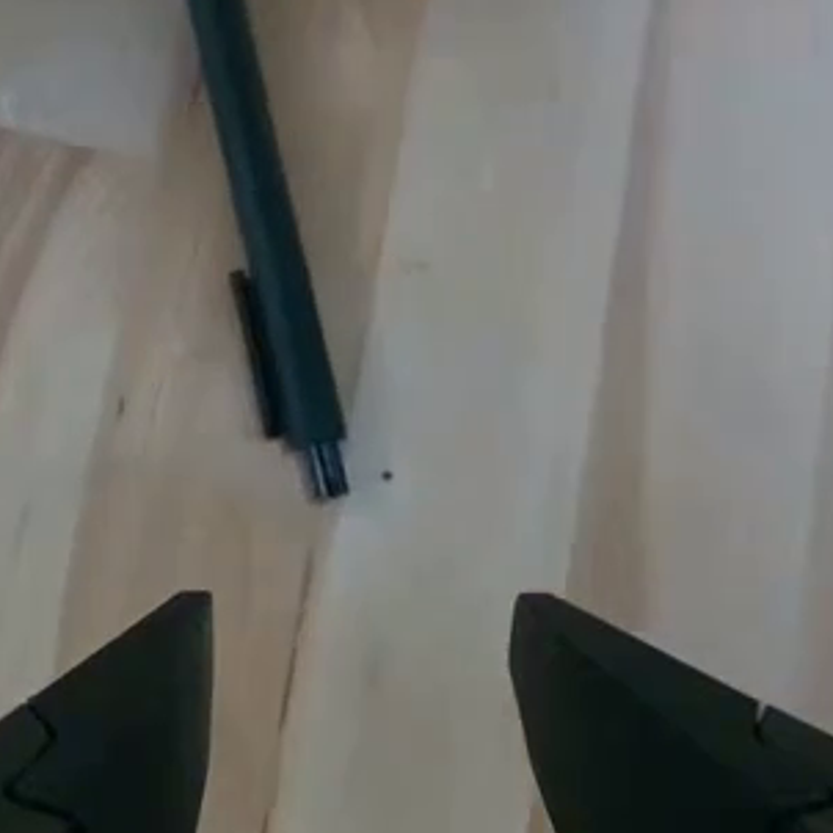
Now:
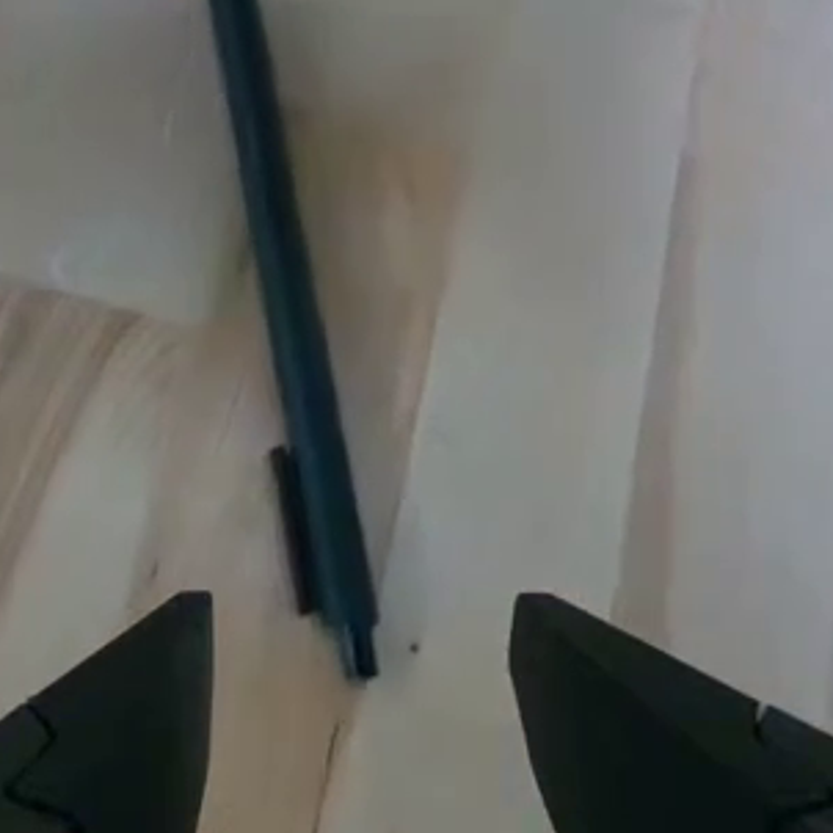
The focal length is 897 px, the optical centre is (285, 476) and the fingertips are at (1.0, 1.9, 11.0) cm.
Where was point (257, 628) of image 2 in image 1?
[225, 454]
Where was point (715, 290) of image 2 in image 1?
[689, 109]
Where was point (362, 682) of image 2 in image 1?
[333, 500]
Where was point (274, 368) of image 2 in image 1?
[232, 198]
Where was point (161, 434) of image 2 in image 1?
[121, 268]
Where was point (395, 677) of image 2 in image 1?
[368, 500]
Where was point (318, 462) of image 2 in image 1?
[280, 288]
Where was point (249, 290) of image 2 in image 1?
[204, 123]
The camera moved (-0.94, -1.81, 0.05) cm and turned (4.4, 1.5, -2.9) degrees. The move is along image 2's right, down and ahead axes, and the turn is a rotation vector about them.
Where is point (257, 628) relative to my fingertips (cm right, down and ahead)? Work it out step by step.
Same point in image 1: (225, 454)
Lens distortion: small
Corrected for the turn = (225, 454) rotated by (-4.4, -1.5, 2.9) degrees = (201, 519)
Disparity in y = 519 - 628 = -109 px
Pixels from centre = 519 - 476 = 43 px
Depth = (focal length * move down - pixels from centre * move ahead) / disparity = (897 * (-1.81) - 43 * 0.05) / (-109) = (-1623.57 - 2.15) / (-109) = -1625.72 / (-109) = 14.9 cm
Right of the camera = (x - centre x) * depth / focal length = (257 - 285) * 14.9 / 897 = -0.5 cm
Down from the camera = (y - centre y) * depth / focal length = (628 - 476) * 14.9 / 897 = 2.5 cm
Offset = (right, down, depth) - fingertips = (-0.5, 2.5, 14.9) - (1.0, 1.9, 11.0) = (-1.5, 0.6, 3.9) cm
Between the fingers? no
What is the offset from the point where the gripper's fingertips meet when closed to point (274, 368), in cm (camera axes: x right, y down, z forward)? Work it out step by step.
Same point in image 1: (232, 198)
Lens distortion: small
Corrected for the turn = (232, 198) rotated by (-4.4, -1.5, 2.9) degrees = (222, 269)
Disparity in y = 269 - 368 = -99 px
Pixels from centre = 269 - 476 = -207 px
Depth = (focal length * move down - pixels from centre * move ahead) / disparity = (897 * (-1.81) - (-207) * 0.05) / (-99) = (-1623.57 - (-10.35)) / (-99) = -1613.22 / (-99) = 16.3 cm
Right of the camera = (x - centre x) * depth / focal length = (274 - 285) * 16.3 / 897 = -0.2 cm
Down from the camera = (y - centre y) * depth / focal length = (368 - 476) * 16.3 / 897 = -2.0 cm
Offset = (right, down, depth) - fingertips = (-0.2, -2.0, 16.3) - (1.0, 1.9, 11.0) = (-1.2, -3.9, 5.3) cm
Between the fingers? no
